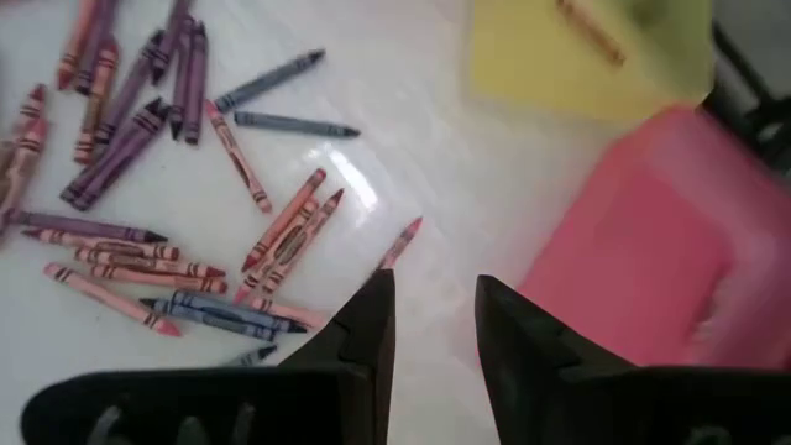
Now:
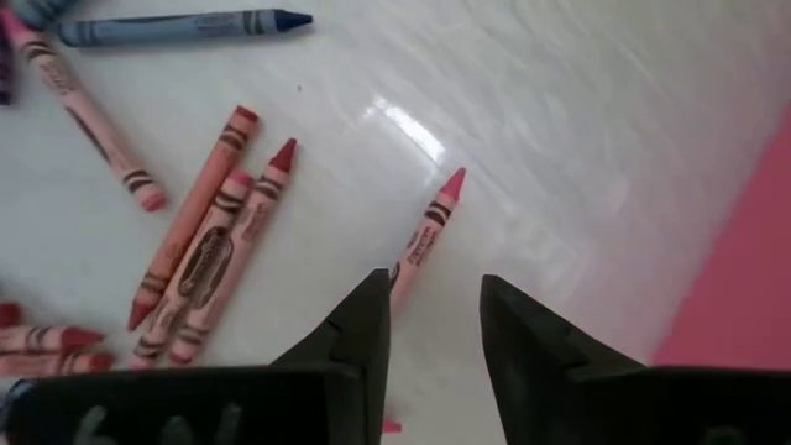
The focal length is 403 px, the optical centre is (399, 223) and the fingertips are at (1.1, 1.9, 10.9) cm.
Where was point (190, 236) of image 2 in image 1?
[284, 228]
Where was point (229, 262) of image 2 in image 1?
[302, 244]
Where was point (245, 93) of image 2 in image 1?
[322, 162]
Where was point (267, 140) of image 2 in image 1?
[329, 187]
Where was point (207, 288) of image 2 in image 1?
[288, 255]
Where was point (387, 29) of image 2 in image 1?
[393, 143]
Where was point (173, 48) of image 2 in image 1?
[289, 134]
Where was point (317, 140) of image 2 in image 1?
[353, 191]
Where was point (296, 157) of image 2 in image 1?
[341, 198]
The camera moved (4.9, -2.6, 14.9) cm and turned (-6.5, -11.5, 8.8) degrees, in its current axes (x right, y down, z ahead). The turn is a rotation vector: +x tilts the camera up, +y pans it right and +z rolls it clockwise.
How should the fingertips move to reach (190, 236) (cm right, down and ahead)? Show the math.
Match in image 1: (284, 228)
Lens distortion: small
Corrected for the turn = (284, 228) rotated by (6.5, 11.5, -8.8) degrees = (366, 194)
Parallax in x = 366 - 190 = 176 px
Pixels from centre = 366 - 399 = -33 px
Depth = (focal length * move right - pixels from centre * move ahead) / parallax = (403 * 4.9 - (-33) * 14.9) / 176 = (1974.7 - (-491.7)) / 176 = 2466.4 / 176 = 14.0 cm
Right of the camera = (x - centre x) * depth / focal length = (190 - 399) * 14.0 / 403 = -7.3 cm
Down from the camera = (y - centre y) * depth / focal length = (236 - 223) * 14.0 / 403 = 0.5 cm
From the fingertips = (right, down, depth) - fingertips = (-7.3, 0.5, 14.0) - (1.1, 1.9, 10.9) = (-8.4, -1.4, 3.1) cm
Between the fingers? no
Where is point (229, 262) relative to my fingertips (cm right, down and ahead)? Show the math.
Match in image 1: (302, 244)
Lens distortion: small
Corrected for the turn = (302, 244) rotated by (6.5, 11.5, -8.8) degrees = (385, 206)
Parallax in x = 385 - 229 = 156 px
Pixels from centre = 385 - 399 = -14 px
Depth = (focal length * move right - pixels from centre * move ahead) / parallax = (403 * 4.9 - (-14) * 14.9) / 156 = (1974.7 - (-208.6)) / 156 = 2183.3 / 156 = 14.0 cm
Right of the camera = (x - centre x) * depth / focal length = (229 - 399) * 14.0 / 403 = -5.9 cm
Down from the camera = (y - centre y) * depth / focal length = (262 - 223) * 14.0 / 403 = 1.4 cm
From the fingertips = (right, down, depth) - fingertips = (-5.9, 1.4, 14.0) - (1.1, 1.9, 10.9) = (-7.0, -0.5, 3.1) cm
Between the fingers? no
